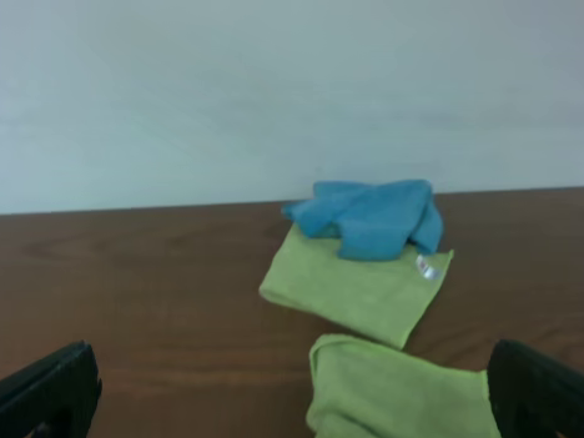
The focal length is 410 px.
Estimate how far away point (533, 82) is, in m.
0.604
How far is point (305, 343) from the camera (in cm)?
40.8
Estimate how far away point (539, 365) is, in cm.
7.8
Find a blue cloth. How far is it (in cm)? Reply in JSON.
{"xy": [381, 216], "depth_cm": 52.9}
